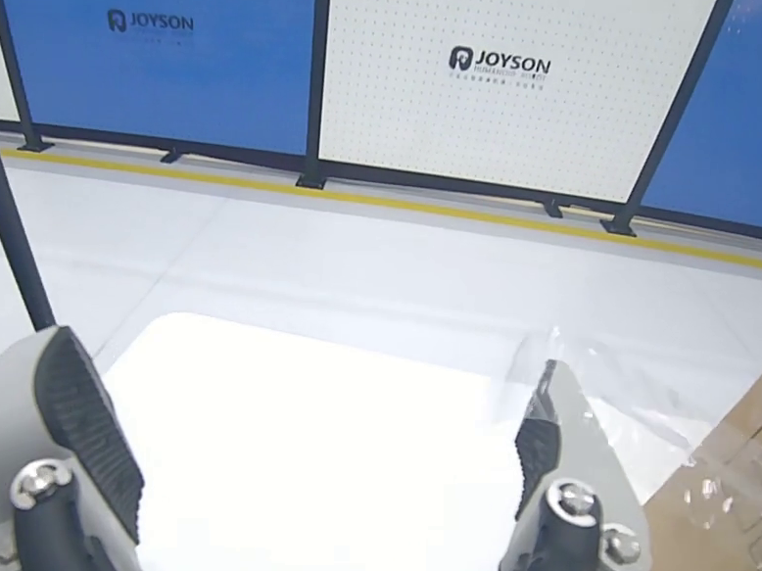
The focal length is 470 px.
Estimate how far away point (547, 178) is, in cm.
216.4
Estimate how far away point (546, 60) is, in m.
1.853
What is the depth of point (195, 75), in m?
2.096
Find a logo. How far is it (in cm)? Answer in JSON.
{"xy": [492, 67], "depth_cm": 190.4}
